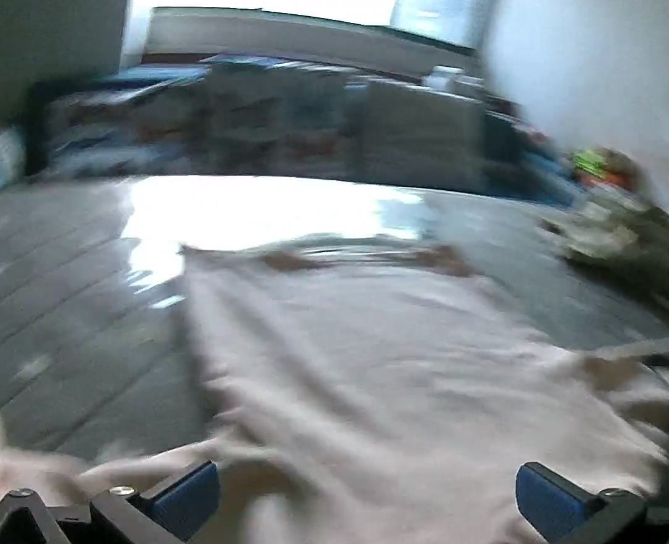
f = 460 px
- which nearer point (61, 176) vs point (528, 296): point (528, 296)
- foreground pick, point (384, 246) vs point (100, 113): point (384, 246)
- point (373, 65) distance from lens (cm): 260
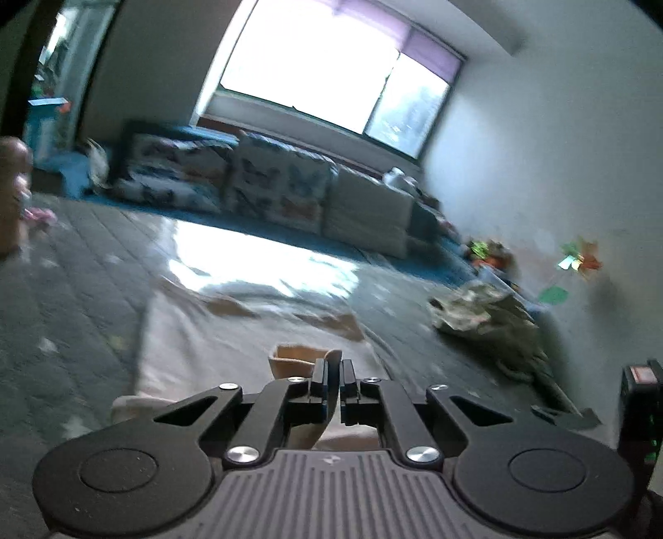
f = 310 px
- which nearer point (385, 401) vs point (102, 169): point (385, 401)
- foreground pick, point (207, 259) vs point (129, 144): point (207, 259)
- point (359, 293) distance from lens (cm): 57
